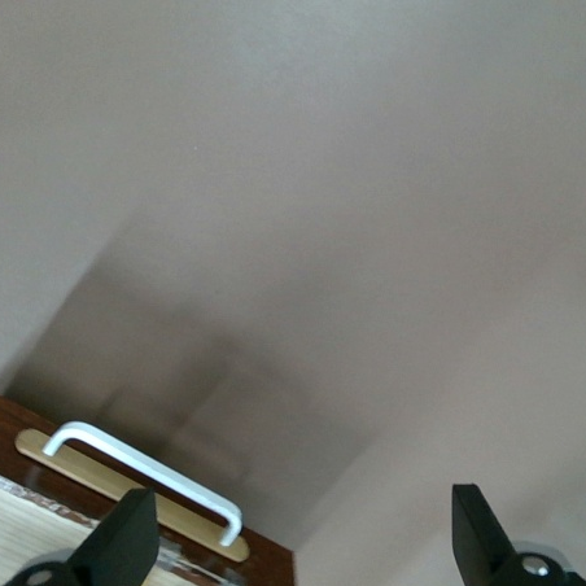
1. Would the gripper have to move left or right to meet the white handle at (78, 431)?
For the white handle at (78, 431), it's left.
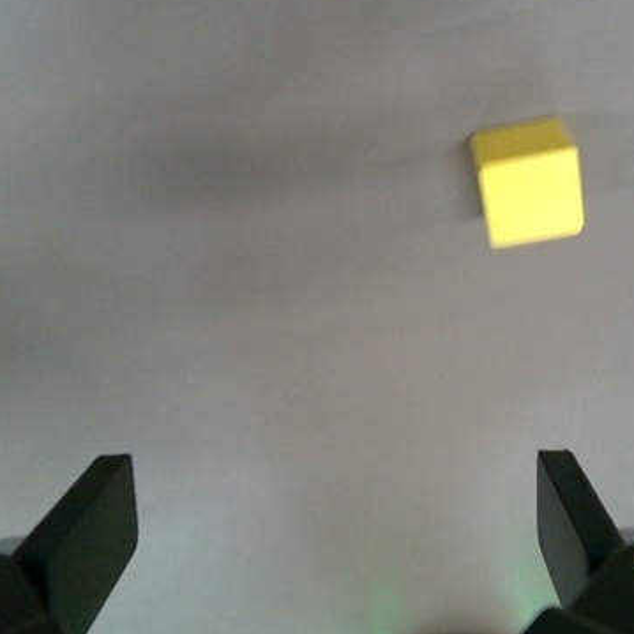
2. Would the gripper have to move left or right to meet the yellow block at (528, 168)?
For the yellow block at (528, 168), it's right.
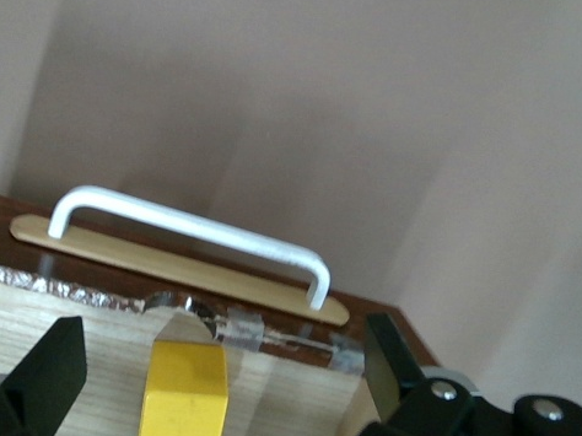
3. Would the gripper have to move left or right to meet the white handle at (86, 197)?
For the white handle at (86, 197), it's left.
